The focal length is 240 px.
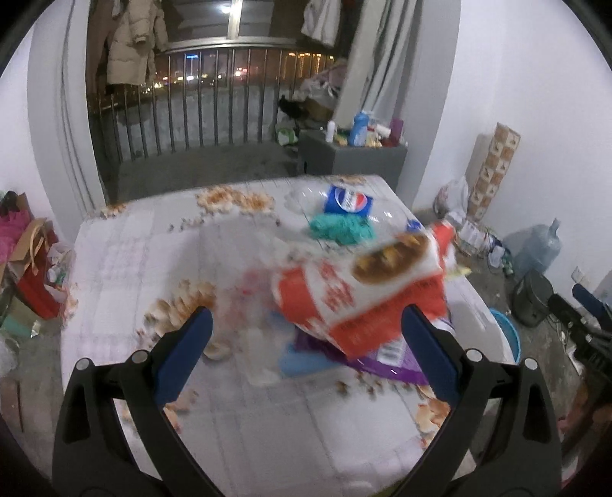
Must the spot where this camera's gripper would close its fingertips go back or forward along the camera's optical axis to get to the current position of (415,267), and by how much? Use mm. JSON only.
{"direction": "forward", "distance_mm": 45}

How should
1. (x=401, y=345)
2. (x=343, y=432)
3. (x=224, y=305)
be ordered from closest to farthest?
1. (x=343, y=432)
2. (x=401, y=345)
3. (x=224, y=305)

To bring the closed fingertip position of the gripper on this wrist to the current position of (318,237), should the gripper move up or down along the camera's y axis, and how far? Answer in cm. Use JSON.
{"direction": "up", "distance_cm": 4.5}

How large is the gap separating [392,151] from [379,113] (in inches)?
15.96

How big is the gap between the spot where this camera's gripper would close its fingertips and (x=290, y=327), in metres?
0.113

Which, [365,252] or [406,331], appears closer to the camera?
[406,331]

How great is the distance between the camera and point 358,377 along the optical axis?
0.746ft

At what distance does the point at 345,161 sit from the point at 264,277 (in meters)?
0.933

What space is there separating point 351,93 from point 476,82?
0.865m

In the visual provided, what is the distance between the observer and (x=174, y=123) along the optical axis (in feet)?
6.021

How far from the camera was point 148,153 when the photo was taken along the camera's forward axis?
189.8 centimetres

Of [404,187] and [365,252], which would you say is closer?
[365,252]

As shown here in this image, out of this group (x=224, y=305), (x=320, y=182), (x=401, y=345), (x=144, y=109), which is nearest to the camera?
(x=401, y=345)

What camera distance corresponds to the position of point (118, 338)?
21.2 cm

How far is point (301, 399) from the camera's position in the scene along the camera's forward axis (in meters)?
0.204

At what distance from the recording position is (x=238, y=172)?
65.74 inches

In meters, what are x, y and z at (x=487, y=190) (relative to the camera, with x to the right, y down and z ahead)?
(1.250, -0.364, 1.254)

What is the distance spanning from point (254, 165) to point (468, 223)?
164.7 centimetres

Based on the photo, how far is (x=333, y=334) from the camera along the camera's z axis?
186mm

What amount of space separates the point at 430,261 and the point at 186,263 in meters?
0.325

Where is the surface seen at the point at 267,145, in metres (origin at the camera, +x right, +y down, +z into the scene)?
(-0.406, -0.992, 2.206)

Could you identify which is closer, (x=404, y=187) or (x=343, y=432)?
(x=343, y=432)

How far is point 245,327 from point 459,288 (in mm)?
352

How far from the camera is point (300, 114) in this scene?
165.7cm

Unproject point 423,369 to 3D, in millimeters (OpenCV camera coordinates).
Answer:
(48, 53, 79)

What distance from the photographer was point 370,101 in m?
1.289

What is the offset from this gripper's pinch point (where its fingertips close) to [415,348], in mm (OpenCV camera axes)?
(48, 12, -42)
